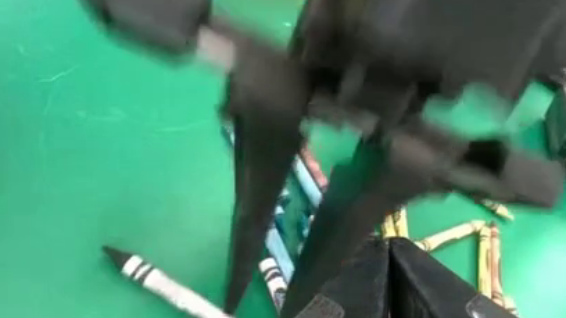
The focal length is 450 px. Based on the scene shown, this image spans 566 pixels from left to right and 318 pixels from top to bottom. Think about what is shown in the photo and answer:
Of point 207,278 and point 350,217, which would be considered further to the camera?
point 207,278

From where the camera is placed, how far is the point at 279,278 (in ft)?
0.741

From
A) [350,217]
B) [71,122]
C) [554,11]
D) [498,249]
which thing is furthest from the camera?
[498,249]

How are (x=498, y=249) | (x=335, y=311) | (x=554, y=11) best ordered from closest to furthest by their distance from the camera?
(x=335, y=311)
(x=554, y=11)
(x=498, y=249)

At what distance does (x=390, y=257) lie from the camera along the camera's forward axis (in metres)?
0.091

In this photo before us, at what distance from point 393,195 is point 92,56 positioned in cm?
22.4

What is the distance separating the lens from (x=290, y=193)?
0.273 metres

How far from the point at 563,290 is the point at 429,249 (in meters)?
0.136

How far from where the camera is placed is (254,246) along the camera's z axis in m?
0.156

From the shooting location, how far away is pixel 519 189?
0.553 feet

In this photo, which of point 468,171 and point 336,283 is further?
point 468,171

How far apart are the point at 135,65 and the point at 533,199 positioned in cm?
25.0

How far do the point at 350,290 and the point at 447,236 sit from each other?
0.255 meters

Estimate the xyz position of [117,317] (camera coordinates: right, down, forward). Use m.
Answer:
(-0.068, 0.066, 0.193)

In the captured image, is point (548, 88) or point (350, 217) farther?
point (548, 88)

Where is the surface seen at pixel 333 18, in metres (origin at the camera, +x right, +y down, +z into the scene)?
(0.015, -0.041, 0.133)

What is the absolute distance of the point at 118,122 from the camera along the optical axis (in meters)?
0.269

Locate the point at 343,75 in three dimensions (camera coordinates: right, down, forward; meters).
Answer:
(0.020, -0.027, 0.144)

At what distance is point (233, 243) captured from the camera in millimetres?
158

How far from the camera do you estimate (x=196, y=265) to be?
0.224 m

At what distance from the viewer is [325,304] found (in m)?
0.070

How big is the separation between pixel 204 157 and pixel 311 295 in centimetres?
13.6
